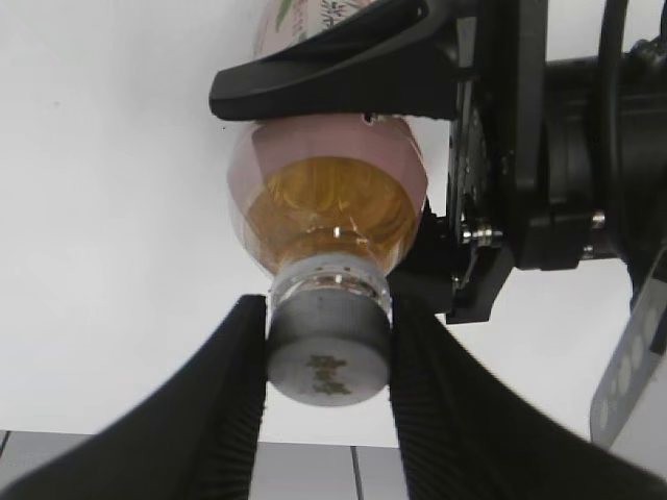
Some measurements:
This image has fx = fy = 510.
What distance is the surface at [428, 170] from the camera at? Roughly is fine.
Around 14 inches
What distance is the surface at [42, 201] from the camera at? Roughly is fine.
Around 13 inches
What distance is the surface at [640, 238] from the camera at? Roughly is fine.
Around 5 inches
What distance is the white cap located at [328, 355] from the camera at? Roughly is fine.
Around 4 inches
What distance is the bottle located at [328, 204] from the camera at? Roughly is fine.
Around 5 inches
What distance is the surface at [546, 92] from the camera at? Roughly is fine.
Around 5 inches
